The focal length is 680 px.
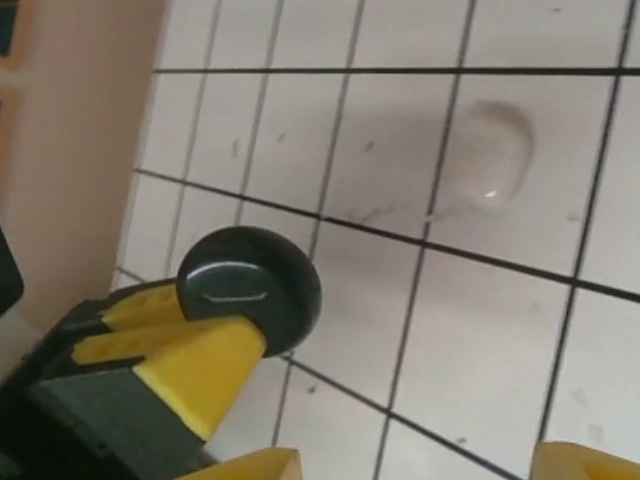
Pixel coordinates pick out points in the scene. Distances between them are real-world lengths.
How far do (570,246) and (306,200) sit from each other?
0.693ft

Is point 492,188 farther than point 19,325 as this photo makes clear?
Yes

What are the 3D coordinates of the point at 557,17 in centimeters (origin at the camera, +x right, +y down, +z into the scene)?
(12.0, -11.2, 32.7)

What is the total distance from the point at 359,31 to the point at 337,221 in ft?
0.42

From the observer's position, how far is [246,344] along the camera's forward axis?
8.90 inches

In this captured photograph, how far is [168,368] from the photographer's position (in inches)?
8.62

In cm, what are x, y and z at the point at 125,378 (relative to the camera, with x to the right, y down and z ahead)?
(-6.0, 4.3, 22.0)

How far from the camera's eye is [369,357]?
16.03 inches

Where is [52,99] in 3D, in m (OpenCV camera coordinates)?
(-0.269, -0.142, 0.716)

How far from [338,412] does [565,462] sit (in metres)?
0.35

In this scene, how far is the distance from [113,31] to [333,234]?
0.43 meters

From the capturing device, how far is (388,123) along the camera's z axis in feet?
1.37

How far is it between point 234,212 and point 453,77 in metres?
0.23

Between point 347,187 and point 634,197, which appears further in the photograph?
point 347,187

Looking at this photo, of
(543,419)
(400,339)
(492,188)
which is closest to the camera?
(543,419)

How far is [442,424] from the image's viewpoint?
0.36 meters

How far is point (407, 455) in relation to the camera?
1.232 feet

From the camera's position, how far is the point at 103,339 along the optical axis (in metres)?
0.24

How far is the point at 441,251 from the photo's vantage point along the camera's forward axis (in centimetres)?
37.2

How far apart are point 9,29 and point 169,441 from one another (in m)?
0.59

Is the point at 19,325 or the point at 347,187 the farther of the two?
the point at 347,187

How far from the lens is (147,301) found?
0.877 feet

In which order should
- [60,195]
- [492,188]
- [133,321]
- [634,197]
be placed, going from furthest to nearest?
[60,195] > [492,188] > [634,197] > [133,321]
